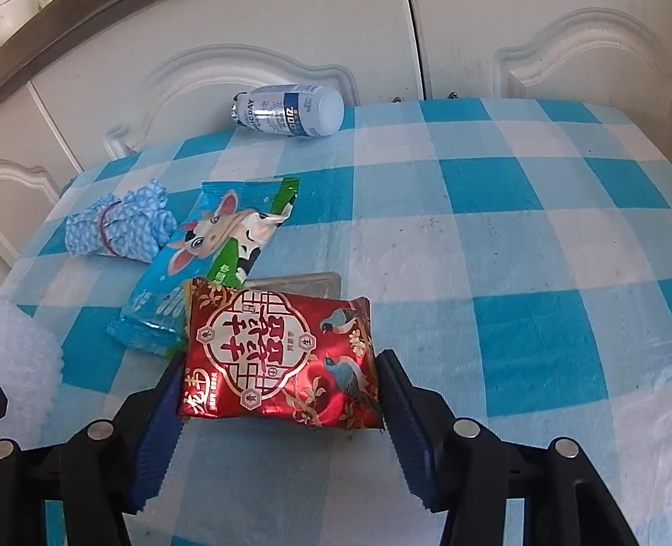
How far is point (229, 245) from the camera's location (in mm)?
165

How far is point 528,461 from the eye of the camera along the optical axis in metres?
0.07

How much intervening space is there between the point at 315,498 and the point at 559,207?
0.19 m

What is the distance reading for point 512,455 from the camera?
0.08 metres

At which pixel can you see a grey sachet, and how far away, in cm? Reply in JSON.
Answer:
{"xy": [299, 282], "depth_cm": 17.3}

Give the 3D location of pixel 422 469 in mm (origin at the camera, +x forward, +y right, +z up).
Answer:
(75, 22, -46)

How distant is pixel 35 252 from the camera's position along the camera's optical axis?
10.03 inches

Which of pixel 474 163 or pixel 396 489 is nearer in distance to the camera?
pixel 396 489

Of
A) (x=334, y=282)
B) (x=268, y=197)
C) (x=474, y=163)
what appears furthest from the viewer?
(x=474, y=163)

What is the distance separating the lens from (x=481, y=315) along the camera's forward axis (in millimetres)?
149

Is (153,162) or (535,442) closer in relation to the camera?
(535,442)

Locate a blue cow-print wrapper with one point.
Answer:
(221,230)

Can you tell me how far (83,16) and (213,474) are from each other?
367mm

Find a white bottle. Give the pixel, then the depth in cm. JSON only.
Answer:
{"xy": [286, 109], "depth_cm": 25.0}

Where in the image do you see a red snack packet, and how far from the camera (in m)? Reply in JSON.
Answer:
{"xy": [280, 354], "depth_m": 0.109}

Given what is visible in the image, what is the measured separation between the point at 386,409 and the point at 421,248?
9.5 cm

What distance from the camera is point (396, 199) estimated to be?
20.8 cm

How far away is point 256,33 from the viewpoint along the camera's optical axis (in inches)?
10.13

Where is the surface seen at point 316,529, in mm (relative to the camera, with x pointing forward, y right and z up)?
(102, -4, -88)

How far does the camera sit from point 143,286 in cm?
17.6

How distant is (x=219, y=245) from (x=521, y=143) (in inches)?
8.59
